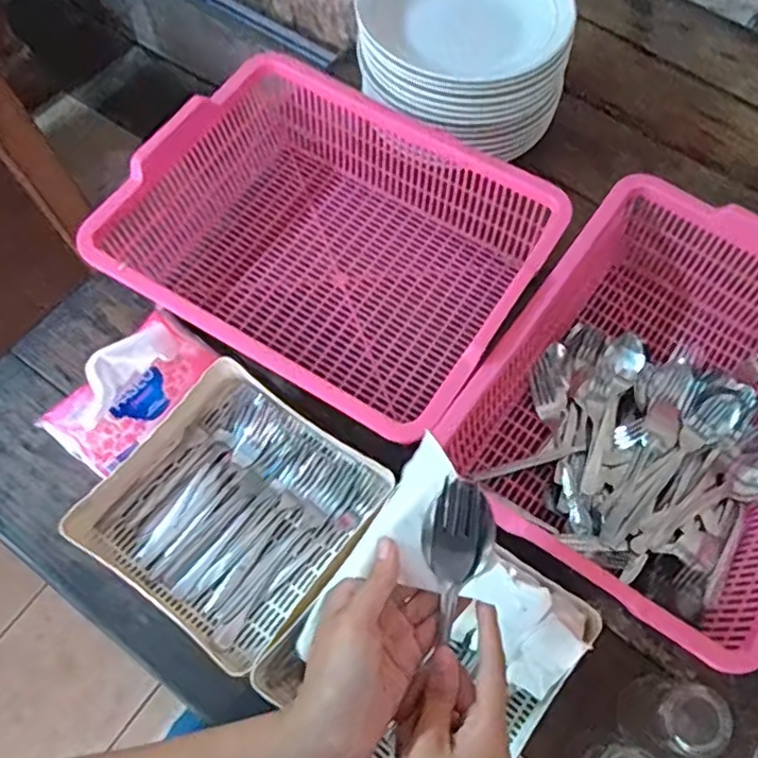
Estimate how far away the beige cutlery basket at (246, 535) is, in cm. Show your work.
Endpoints: (304, 417), (150, 604)
Physical size ~ 22.3 cm
Size in pixels = sqrt((304 - 150)**2 + (604 - 417)**2) = 242 px
Focal length ~ 670 px
Depth = focal length * physical size / size in pixels = 670 * 22.3 / 242 = 61.7 cm
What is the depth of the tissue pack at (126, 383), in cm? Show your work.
Endpoints: (182, 325), (66, 452)
Physical size ~ 16.4 cm
Size in pixels = sqrt((182 - 66)**2 + (452 - 325)**2) = 172 px
Depth = focal length * physical size / size in pixels = 670 * 16.4 / 172 = 63.9 cm
